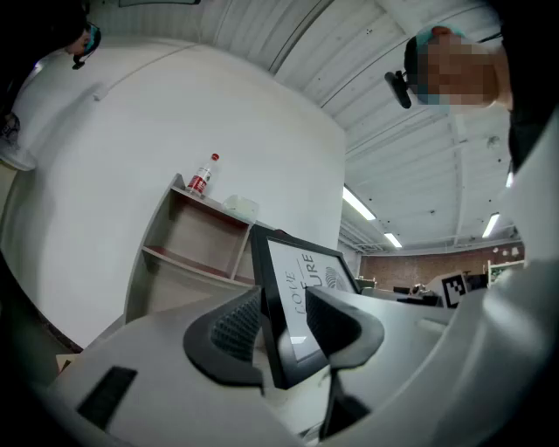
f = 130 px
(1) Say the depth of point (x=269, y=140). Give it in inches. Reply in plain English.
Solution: The distance between the lens and point (x=269, y=140) is 29.0 inches.
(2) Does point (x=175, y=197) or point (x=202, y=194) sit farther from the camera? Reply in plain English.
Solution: Between point (x=175, y=197) and point (x=202, y=194), the object deeper in the scene is point (x=202, y=194).
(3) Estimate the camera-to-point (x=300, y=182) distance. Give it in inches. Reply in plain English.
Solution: From the lens, point (x=300, y=182) is about 31.6 inches away.
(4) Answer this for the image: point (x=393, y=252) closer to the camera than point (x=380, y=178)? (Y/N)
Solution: N
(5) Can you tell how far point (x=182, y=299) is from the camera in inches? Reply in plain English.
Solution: Looking through the camera, point (x=182, y=299) is about 15.9 inches away.
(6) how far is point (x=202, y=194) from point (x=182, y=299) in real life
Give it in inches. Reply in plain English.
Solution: The vector from point (x=182, y=299) to point (x=202, y=194) has a length of 17.4 inches.
